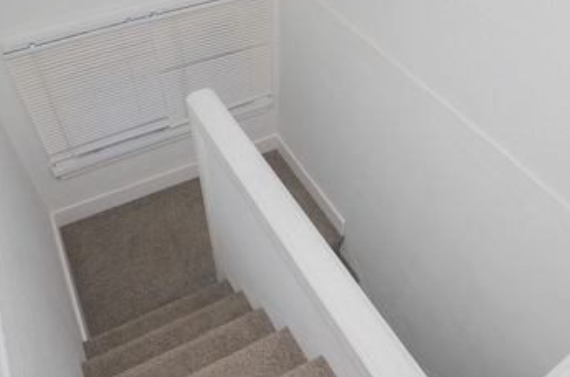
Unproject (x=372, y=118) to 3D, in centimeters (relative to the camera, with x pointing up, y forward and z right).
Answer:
(30, 197, 37)

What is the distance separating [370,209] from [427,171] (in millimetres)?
577

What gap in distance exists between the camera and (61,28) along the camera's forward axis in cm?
200

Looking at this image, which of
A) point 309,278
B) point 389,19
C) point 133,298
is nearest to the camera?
point 309,278

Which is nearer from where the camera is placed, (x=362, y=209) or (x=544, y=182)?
(x=544, y=182)

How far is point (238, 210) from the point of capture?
5.31 feet

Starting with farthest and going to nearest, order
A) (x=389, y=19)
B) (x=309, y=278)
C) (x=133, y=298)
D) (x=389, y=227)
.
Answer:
(x=133, y=298) > (x=389, y=227) > (x=389, y=19) > (x=309, y=278)

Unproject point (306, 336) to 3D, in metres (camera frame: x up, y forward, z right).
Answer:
(-0.46, 1.48, 0.07)

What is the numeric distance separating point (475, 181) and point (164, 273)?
72.7 inches

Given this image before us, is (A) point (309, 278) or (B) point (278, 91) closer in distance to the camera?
(A) point (309, 278)

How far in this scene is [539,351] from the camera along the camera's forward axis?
1.44 m

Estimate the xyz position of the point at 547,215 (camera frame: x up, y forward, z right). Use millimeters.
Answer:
(-71, 1273, 701)

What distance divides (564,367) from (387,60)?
1.34m

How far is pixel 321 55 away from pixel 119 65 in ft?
3.17

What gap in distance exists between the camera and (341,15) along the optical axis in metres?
1.96

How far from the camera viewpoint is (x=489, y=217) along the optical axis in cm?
147

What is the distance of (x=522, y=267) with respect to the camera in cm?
141

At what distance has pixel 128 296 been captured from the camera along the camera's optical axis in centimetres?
262

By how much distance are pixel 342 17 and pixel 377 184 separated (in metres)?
0.74

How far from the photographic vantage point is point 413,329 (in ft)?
7.03

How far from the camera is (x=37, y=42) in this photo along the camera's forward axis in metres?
1.97

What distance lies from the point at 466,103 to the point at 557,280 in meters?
0.56
